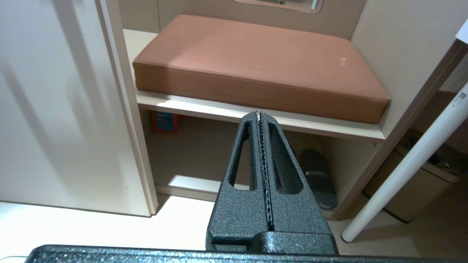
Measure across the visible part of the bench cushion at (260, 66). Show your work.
Physical size ≈ 66.5 cm
Edges: (143, 49), (380, 84)
Apparent size = √((380 - 143)² + (84 - 49)²) = 240 px
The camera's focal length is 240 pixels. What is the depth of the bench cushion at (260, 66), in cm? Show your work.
Distance from the camera = focal length · physical size / apparent size = 240 · 66.5 / 240 = 66.5 cm
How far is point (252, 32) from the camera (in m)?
0.84
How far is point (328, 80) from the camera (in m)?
0.63
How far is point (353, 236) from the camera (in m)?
0.80
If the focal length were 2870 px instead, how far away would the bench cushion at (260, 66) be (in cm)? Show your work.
Distance from the camera = focal length · physical size / apparent size = 2870 · 66.5 / 240 = 795.2 cm
